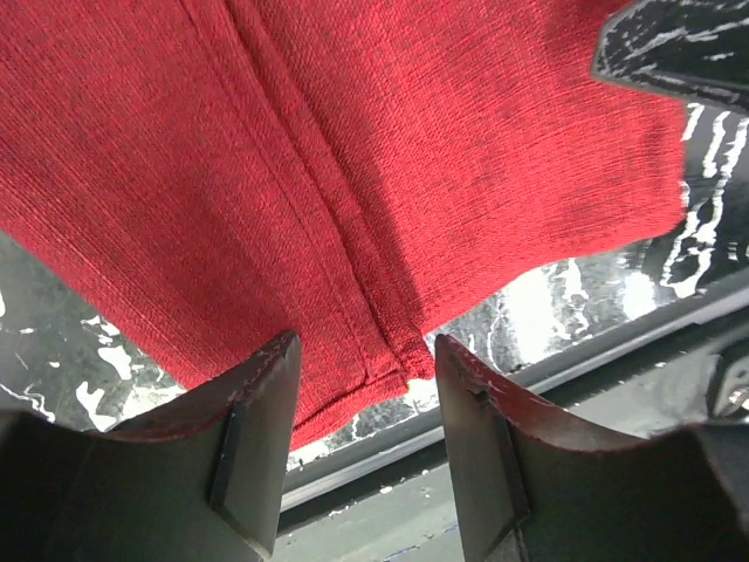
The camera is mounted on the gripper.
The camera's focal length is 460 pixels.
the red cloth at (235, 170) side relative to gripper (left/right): Left
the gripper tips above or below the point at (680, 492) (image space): Above
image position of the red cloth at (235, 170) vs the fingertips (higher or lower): Higher
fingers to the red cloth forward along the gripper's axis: 1.8 centimeters
